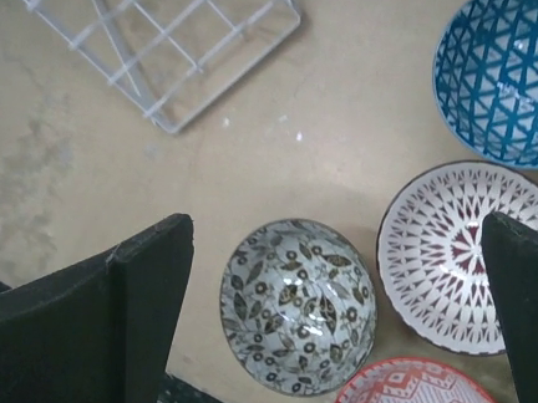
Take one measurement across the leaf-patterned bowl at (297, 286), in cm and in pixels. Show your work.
Actual span ≈ 11.7 cm
Edge pixels: (298, 219), (298, 394)
Apparent span = 394 − 219 = 175 px
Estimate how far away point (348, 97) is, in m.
0.386
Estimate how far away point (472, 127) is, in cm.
31.6
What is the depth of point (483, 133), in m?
0.319
